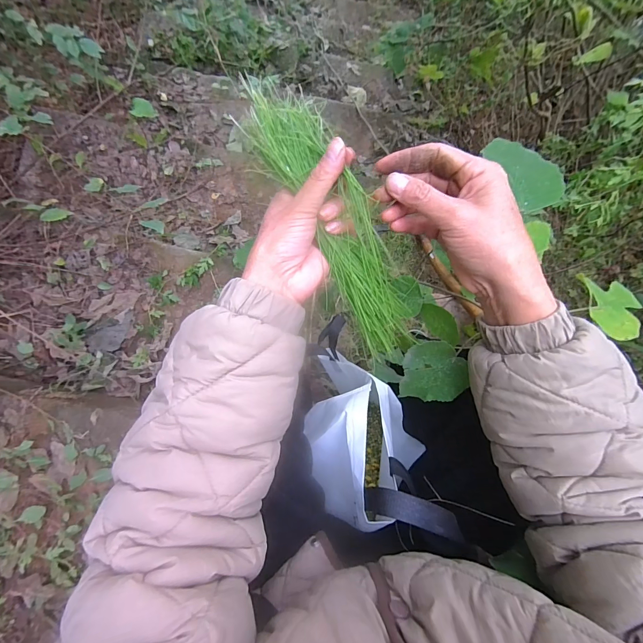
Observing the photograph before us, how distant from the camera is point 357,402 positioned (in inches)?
18.07

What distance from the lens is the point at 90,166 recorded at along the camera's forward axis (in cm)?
100.6

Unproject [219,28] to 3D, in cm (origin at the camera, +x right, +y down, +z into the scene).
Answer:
(-39.9, -114.7, 134.1)

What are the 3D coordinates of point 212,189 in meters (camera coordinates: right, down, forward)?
(-0.325, -0.394, 1.018)

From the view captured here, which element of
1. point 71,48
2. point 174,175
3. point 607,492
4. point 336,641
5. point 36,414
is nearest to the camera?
point 336,641

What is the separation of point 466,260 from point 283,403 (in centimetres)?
16.6

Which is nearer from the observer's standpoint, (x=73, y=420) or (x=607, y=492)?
(x=607, y=492)

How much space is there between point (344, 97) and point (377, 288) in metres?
1.431

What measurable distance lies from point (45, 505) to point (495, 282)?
0.741 m

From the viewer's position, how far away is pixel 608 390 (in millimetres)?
230

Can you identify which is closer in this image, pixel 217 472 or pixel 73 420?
pixel 217 472

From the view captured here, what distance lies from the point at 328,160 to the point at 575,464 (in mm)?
279

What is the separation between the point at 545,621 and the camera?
19.3cm

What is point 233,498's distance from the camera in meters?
0.236

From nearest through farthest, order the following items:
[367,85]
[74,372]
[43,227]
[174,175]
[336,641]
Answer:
[336,641], [74,372], [43,227], [174,175], [367,85]

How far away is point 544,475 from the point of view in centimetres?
26.2

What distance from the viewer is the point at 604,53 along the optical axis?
2.154 feet

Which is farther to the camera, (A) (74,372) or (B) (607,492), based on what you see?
(A) (74,372)

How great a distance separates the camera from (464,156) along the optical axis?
235 millimetres

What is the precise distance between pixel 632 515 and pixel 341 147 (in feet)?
1.044

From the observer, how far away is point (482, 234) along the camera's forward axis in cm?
22.3

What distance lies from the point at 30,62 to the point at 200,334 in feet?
2.492

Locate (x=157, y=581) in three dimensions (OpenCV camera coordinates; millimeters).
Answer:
(-97, 153, 201)
